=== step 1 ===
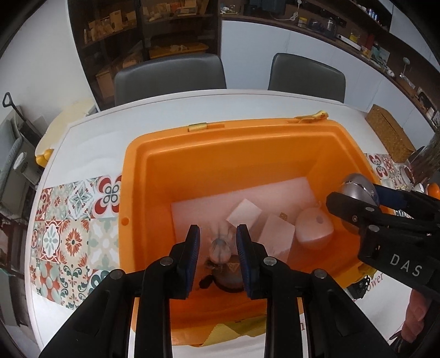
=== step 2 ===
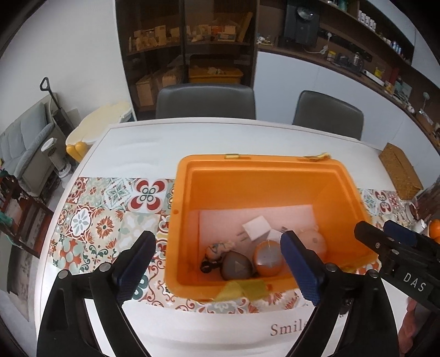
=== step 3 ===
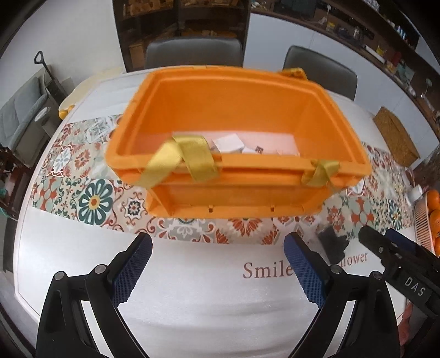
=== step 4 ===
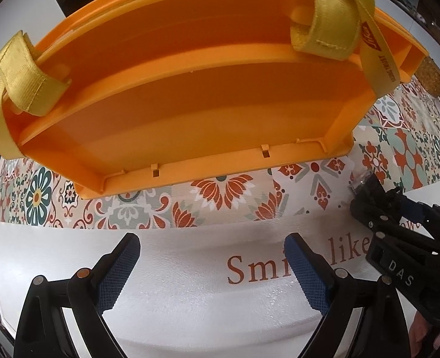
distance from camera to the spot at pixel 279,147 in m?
0.152 m

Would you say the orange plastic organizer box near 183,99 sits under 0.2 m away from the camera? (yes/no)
yes

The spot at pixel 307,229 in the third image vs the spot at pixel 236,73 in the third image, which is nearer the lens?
the spot at pixel 236,73 in the third image

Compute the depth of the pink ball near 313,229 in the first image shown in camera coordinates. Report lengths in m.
0.217 m

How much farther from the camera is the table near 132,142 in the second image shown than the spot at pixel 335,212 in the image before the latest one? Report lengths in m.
0.235 m

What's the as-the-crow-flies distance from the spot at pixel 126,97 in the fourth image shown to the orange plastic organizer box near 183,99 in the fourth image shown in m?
0.029 m

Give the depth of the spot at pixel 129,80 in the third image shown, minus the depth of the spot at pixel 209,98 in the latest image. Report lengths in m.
0.376 m

